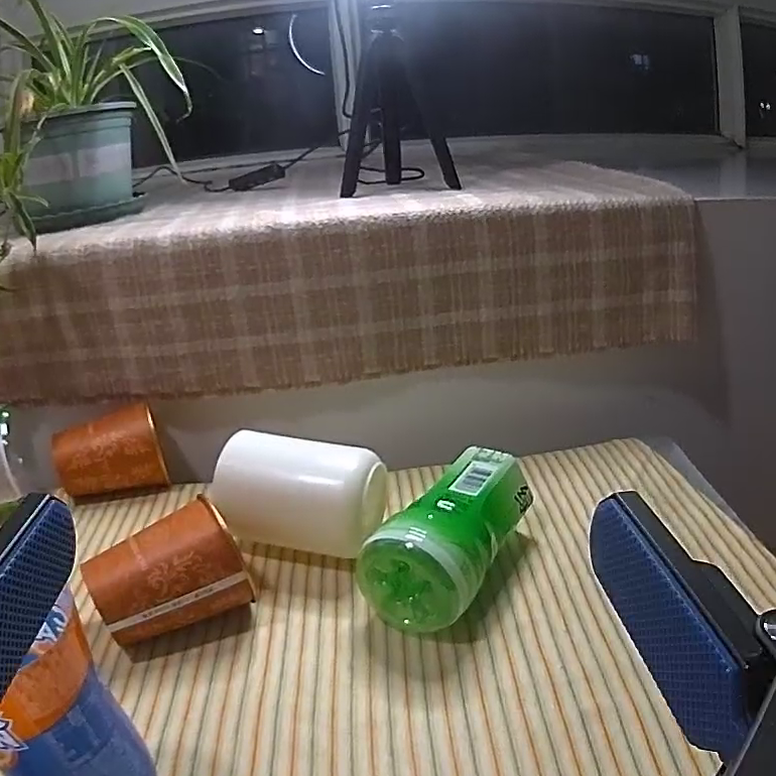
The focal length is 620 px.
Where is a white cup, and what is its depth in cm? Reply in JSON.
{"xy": [280, 491], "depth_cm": 35.8}
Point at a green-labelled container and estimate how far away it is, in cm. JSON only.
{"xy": [420, 568], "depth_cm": 28.9}
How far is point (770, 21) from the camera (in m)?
1.081
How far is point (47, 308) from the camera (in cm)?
46.4
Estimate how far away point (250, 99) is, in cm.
117.1
